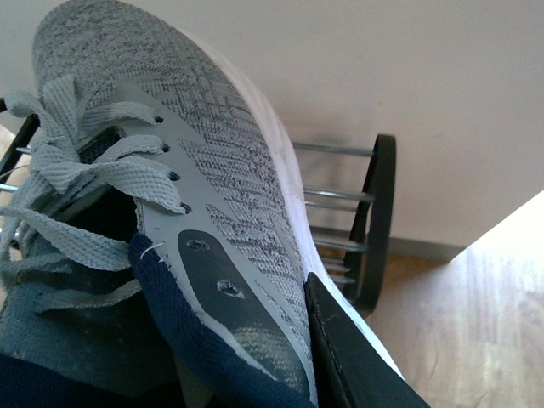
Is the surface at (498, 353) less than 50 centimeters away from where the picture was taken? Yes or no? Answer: No.
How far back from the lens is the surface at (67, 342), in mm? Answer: The depth is 99 millimeters.
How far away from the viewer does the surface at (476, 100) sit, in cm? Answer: 36.5 centimeters.
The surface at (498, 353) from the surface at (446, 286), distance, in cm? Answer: About 16.2 centimeters, straight-line.
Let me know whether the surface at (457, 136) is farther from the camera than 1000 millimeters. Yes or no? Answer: No.
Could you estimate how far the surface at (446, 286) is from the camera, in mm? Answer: The surface at (446, 286) sits about 783 millimeters away.
